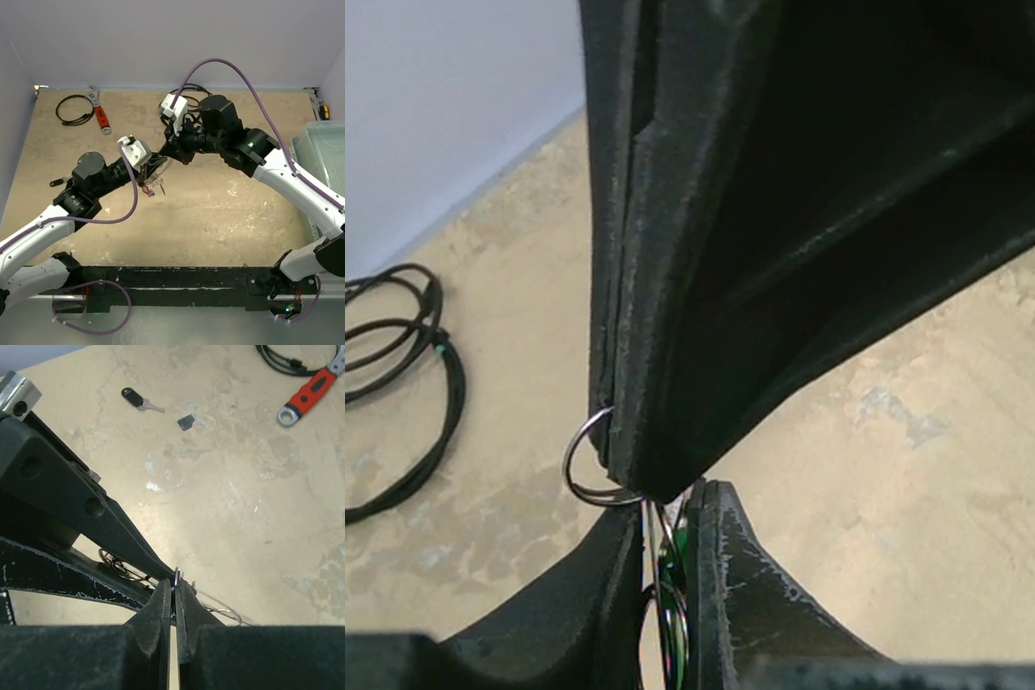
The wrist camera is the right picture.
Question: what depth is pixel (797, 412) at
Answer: 483 millimetres

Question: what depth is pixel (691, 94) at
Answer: 78 millimetres

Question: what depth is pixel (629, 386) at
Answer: 105 millimetres

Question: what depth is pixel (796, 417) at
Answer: 480 millimetres

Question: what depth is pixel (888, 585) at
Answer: 395 millimetres

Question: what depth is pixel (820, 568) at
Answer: 409 millimetres

